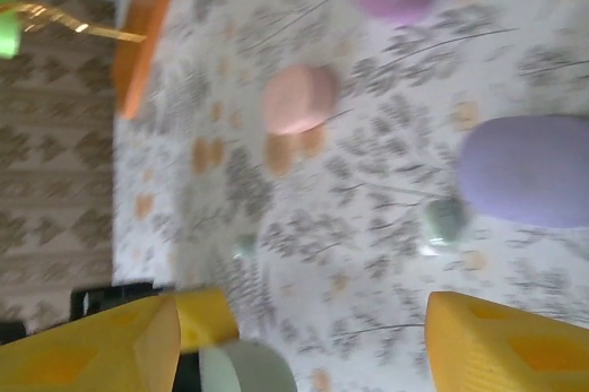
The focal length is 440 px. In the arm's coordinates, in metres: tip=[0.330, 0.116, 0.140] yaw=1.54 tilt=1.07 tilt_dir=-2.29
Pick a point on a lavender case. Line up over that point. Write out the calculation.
Lavender case: pixel (542, 171)
Spot straight below the gripper: (575, 264)
Gap right in the image ≈ 0.005 m (measured in the arm's xy plane; from this camera angle, the point appears left of the landing spot)
Gap up in the image ≈ 0.034 m
Image right, in the arm's axes = (cos(yaw), sin(yaw)) = (cos(1.54), sin(1.54)) = (0.031, 1.000)
Image up, in the arm's axes = (-sin(yaw), cos(yaw)) = (-1.000, 0.031)
Move = gap right · image right + gap up · image up = 0.005 · (0.031, 1.000) + 0.034 · (-1.000, 0.031) = (-0.034, 0.006) m
Goal = tip + move = (0.330, 0.116) + (-0.034, 0.006) = (0.296, 0.122) m
Distance to move = √((-0.034)² + 0.006²) = 0.035 m
Lined up before the move (within 0.02 m)? 0.035 ≥ 0.02, so no
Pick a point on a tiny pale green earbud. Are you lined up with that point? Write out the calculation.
Tiny pale green earbud: pixel (447, 218)
Spot straight below the gripper: (575, 264)
Gap right in the image ≈ -0.050 m
Gap up in the image ≈ 0.018 m
Image right, in the arm's axes = (cos(yaw), sin(yaw)) = (cos(1.54), sin(1.54)) = (0.031, 1.000)
Image up, in the arm's axes = (-sin(yaw), cos(yaw)) = (-1.000, 0.031)
Move = gap right · image right + gap up · image up = -0.050 · (0.031, 1.000) + 0.018 · (-1.000, 0.031) = (-0.020, -0.049) m
Goal = tip + move = (0.330, 0.116) + (-0.020, -0.049) = (0.310, 0.067) m
Distance to move = √((-0.020)² + (-0.049)²) = 0.053 m
Lined up (within 0.02 m)? 0.053 ≥ 0.02, so no
